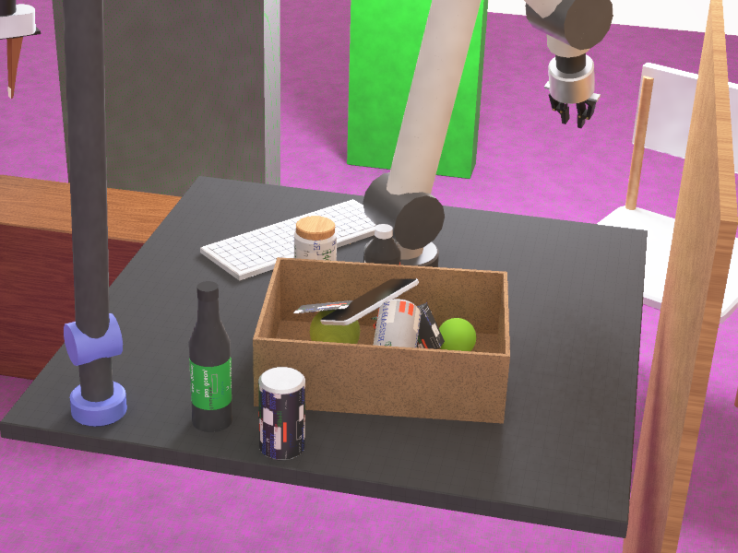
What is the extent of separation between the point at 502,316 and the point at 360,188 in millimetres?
2494

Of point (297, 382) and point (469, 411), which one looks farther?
point (469, 411)

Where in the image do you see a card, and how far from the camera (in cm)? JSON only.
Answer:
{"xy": [323, 307], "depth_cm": 206.9}

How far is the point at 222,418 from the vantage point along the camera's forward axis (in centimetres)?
192.2

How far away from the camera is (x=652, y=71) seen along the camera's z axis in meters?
3.211

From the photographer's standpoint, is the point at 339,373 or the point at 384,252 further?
the point at 384,252

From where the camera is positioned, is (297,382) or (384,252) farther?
(384,252)

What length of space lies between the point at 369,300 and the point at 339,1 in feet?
15.073

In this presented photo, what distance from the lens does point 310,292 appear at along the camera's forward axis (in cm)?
217.7

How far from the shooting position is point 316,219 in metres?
2.213

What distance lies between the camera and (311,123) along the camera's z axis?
198.45 inches

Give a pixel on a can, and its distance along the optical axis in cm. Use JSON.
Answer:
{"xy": [281, 413], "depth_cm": 182.7}

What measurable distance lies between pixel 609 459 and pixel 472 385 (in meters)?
0.225

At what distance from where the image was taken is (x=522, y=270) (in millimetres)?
2394

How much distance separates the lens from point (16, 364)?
134.53 inches

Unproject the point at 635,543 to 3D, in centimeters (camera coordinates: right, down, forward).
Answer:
(49.8, 50.0, 243.9)

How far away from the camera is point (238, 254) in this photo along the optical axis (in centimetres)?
237.8

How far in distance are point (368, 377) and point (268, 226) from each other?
0.626 m

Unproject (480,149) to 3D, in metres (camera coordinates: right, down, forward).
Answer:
(0.415, -0.473, 4.862)
